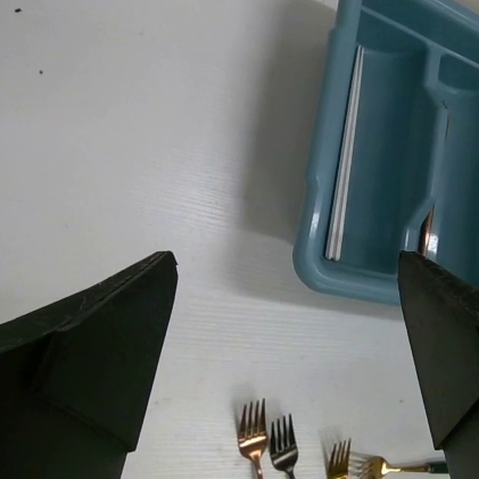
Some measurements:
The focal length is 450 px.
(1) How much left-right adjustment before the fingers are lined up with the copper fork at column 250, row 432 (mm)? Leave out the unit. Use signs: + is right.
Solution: -40
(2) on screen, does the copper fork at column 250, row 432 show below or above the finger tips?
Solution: Below.
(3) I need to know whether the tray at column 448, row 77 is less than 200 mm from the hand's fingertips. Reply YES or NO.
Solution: NO.
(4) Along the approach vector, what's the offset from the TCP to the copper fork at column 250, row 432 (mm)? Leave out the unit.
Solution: 16
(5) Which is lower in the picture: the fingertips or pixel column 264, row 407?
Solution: Pixel column 264, row 407.
